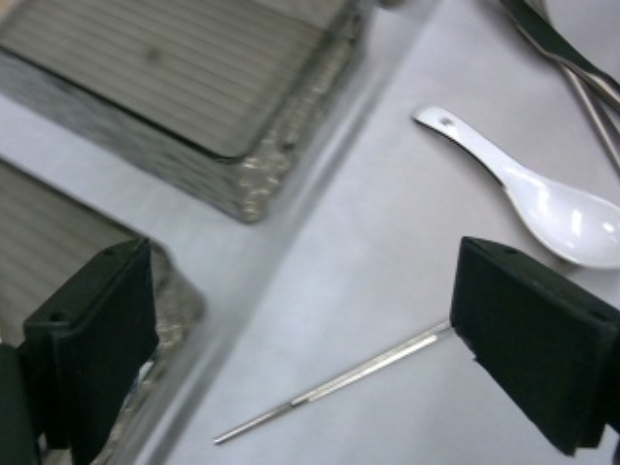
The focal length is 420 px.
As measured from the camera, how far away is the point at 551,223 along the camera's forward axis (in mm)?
246

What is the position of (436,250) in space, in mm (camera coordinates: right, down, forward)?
(70, 10, 241)

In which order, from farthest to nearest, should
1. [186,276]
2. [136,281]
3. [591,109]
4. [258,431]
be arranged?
1. [591,109]
2. [186,276]
3. [258,431]
4. [136,281]

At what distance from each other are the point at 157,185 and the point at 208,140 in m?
0.042

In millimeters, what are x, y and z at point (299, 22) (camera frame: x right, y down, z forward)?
(-8, -146, 292)

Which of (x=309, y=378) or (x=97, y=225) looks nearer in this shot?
(x=309, y=378)

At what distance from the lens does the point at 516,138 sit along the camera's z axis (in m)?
0.266

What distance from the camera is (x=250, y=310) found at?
8.94 inches

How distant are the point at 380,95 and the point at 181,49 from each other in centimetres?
14.1

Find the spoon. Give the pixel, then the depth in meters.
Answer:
[541, 194], 0.250 meters

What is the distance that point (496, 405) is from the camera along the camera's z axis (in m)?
0.214

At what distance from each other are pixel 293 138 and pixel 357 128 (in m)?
0.061

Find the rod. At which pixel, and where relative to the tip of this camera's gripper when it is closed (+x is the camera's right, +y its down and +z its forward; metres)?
(336, 384), offset (0.014, 0.070, 0.101)

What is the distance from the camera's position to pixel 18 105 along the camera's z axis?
10.62 inches

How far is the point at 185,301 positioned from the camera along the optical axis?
0.191m

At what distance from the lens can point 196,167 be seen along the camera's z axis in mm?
195

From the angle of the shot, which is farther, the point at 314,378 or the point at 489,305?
the point at 314,378

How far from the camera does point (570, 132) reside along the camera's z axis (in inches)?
10.53

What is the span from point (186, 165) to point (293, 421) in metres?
0.137
